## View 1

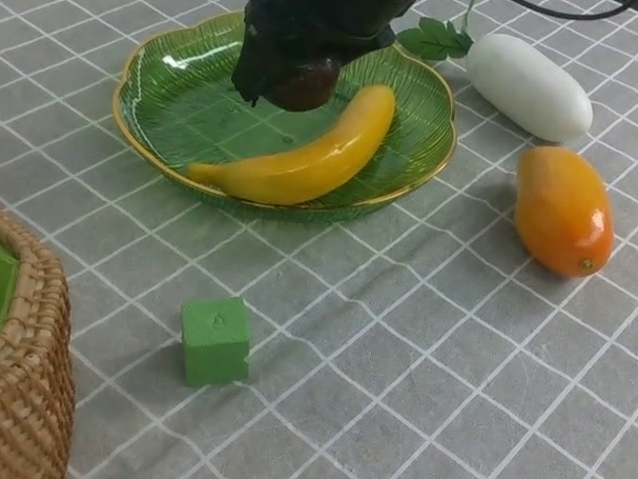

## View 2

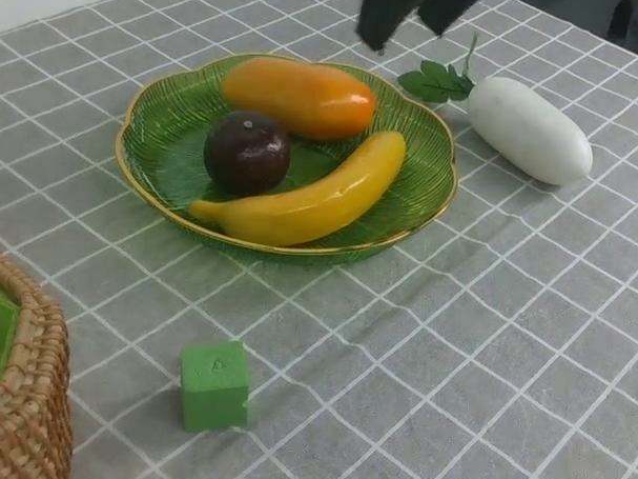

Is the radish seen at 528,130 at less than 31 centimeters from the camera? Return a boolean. false
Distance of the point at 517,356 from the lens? It's about 61.2 centimeters away.
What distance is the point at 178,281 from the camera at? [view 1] Maybe 59.9 centimeters.
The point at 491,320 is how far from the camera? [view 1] I'd estimate 60.5 centimeters.
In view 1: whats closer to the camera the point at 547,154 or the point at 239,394 Closer: the point at 239,394
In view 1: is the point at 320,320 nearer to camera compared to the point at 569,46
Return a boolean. true
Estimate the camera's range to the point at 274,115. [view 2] 73.1 centimeters or so.
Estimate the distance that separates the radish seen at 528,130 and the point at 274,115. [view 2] About 20.1 centimeters.
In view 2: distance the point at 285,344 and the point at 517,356 They're about 15.1 centimeters apart.
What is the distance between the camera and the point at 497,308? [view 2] Approximately 64.6 centimeters.
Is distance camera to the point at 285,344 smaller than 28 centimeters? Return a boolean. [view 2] false
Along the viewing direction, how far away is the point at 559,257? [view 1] I'd say 60.9 centimeters.
